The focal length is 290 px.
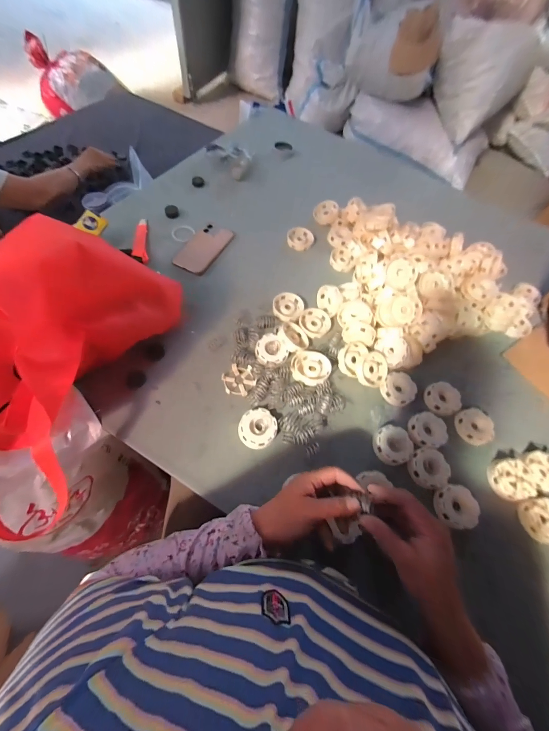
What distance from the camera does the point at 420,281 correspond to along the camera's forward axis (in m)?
0.64

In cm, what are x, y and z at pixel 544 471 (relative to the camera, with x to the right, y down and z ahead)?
(47.6, 18.8, 50.7)

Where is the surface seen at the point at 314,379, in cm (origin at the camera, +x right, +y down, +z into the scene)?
(7.6, 2.7, 53.8)

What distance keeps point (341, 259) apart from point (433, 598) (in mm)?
676

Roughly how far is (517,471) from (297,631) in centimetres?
47.2

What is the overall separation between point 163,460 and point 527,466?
640 mm

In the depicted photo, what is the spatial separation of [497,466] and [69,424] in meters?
0.74

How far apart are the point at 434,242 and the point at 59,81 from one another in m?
1.87

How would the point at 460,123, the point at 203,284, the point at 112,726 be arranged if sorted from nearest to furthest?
the point at 112,726 < the point at 203,284 < the point at 460,123

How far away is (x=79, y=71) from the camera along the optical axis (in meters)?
1.37

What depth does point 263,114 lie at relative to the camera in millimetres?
1050

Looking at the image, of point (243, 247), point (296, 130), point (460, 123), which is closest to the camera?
point (243, 247)

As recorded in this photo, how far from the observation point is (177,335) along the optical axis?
22.89 inches

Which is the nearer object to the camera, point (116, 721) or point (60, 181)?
point (116, 721)

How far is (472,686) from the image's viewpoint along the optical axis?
291mm

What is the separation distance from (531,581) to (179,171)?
3.953 ft

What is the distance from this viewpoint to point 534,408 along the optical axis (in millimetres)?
591

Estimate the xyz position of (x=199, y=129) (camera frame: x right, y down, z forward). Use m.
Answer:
(-0.406, -1.275, 1.552)

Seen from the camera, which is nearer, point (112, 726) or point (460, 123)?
point (112, 726)

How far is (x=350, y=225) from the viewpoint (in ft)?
2.60

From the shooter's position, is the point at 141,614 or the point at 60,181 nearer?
the point at 141,614

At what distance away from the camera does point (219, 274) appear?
67.2 cm

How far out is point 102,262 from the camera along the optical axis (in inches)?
15.44
